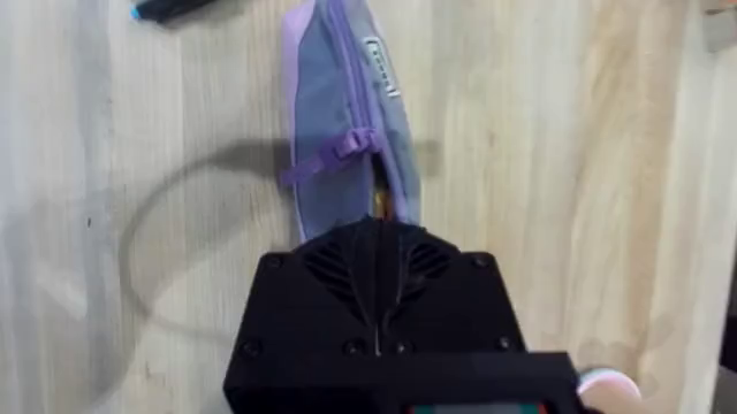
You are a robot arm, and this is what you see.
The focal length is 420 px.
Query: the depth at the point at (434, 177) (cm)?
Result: approximately 34.3 centimetres
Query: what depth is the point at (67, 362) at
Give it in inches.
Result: approximately 12.2 inches
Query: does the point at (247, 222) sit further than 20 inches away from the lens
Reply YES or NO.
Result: NO
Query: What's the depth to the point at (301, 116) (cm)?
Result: approximately 27.4 centimetres
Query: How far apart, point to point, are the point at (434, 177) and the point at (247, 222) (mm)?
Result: approximately 152 millimetres
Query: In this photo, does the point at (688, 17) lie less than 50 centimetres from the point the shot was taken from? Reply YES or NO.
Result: YES
